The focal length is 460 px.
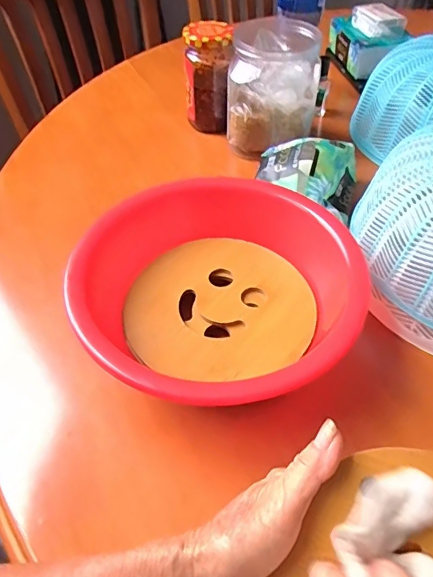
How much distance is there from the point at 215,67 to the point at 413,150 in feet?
0.939

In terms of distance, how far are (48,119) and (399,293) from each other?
540 mm

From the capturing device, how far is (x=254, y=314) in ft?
1.292

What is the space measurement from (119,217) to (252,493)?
249 millimetres

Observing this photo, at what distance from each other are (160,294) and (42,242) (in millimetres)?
219

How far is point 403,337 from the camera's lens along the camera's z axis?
40.0cm

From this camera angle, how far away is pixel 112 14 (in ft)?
3.307

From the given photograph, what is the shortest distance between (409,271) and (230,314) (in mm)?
153

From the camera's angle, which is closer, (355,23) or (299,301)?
(299,301)

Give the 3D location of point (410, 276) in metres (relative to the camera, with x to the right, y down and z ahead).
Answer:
(0.161, -0.010, 0.381)

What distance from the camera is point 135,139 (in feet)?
2.125

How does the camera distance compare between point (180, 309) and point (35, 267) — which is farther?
point (35, 267)

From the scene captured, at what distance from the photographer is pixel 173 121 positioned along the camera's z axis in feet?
2.249

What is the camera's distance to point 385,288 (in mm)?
405

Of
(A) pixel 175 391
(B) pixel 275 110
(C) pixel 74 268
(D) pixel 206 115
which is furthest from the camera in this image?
(D) pixel 206 115

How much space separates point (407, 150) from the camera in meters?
0.418

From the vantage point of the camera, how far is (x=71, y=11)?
97.8cm

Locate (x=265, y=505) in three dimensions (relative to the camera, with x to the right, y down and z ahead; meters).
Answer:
(0.027, 0.117, 0.248)

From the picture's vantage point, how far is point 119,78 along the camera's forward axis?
74.1cm

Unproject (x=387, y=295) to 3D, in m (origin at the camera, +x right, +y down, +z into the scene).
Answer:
(0.151, 0.006, 0.405)

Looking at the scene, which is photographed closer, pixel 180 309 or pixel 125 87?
pixel 180 309

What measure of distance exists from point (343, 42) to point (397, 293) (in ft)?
1.804

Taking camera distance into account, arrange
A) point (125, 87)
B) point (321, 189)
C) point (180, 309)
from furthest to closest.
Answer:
point (125, 87)
point (321, 189)
point (180, 309)
